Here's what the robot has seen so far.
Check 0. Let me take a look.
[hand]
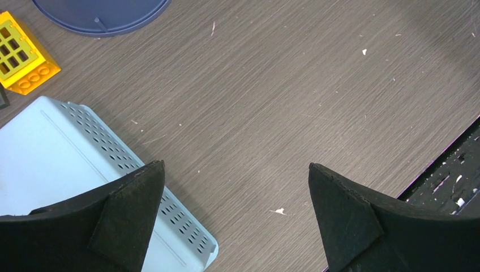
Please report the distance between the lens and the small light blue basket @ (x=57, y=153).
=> 26.2 centimetres
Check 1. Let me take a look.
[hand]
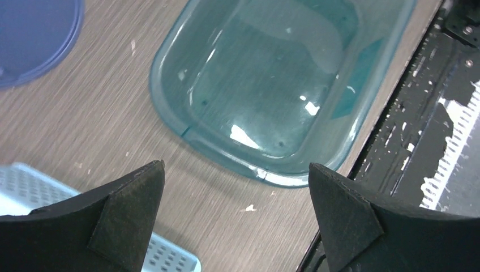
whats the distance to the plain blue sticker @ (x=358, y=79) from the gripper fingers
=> 26.2 centimetres
